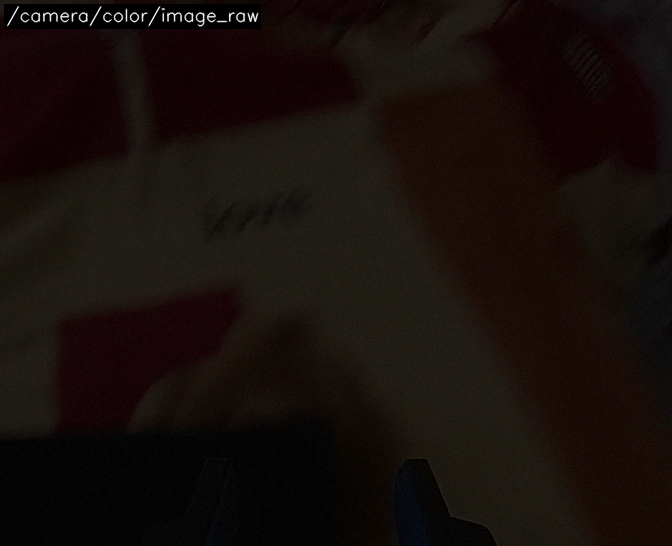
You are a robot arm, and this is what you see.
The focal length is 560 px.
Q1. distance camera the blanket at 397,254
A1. 10.5 in.

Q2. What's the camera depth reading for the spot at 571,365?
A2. 8.7 in.

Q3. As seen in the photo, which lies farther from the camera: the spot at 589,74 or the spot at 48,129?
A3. The spot at 589,74.

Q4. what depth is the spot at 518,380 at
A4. 8.4 in.

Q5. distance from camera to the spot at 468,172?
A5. 11.8 in.

